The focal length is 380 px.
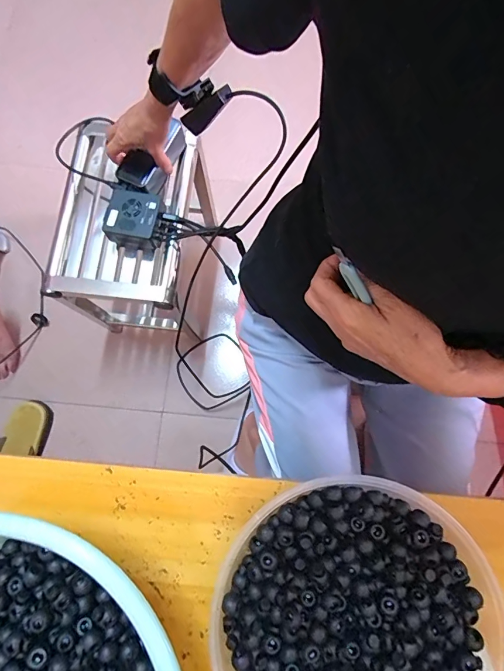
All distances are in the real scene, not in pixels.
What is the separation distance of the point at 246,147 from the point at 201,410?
0.61m

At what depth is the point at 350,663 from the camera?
12.01 inches

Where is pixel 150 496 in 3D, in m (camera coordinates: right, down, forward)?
(-0.095, 0.152, 0.358)

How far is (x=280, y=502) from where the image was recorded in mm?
316

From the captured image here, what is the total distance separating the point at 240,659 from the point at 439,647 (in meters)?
0.16

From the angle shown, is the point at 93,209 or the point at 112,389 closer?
the point at 93,209

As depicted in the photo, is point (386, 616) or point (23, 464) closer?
point (386, 616)

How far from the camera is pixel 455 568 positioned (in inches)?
12.25

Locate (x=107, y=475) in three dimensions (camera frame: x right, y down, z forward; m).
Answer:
(-0.139, 0.135, 0.364)

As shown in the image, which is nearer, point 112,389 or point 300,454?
point 300,454

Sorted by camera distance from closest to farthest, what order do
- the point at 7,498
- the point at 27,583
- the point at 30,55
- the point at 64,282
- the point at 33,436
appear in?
the point at 27,583
the point at 7,498
the point at 64,282
the point at 33,436
the point at 30,55

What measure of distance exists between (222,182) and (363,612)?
2.768 ft

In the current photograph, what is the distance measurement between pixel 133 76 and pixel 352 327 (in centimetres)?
179.8

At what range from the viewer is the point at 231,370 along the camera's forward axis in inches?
35.21

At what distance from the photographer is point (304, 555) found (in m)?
0.32

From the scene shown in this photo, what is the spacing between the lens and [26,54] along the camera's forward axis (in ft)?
4.23

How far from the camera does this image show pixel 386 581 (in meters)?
0.31

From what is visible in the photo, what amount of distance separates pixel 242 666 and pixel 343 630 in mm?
86

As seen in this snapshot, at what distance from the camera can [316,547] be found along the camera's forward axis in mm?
317

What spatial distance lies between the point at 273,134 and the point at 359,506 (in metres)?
0.81

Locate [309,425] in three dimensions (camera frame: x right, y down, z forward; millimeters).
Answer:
(66, 102, 434)

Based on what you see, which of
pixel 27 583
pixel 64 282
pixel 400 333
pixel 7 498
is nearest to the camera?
pixel 400 333

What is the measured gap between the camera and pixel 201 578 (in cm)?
34.2
